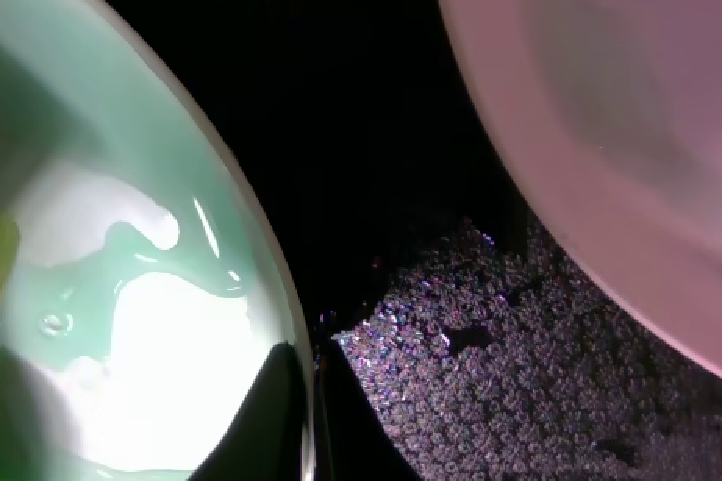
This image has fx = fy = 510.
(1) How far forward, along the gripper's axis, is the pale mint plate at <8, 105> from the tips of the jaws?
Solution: 1.5 centimetres.
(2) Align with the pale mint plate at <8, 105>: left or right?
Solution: Left.
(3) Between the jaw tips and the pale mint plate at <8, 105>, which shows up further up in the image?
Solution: The pale mint plate at <8, 105>.
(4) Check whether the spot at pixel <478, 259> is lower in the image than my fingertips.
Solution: No.
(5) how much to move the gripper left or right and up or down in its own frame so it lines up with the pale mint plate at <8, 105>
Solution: 5.0 centimetres to the left, 4.9 centimetres up.
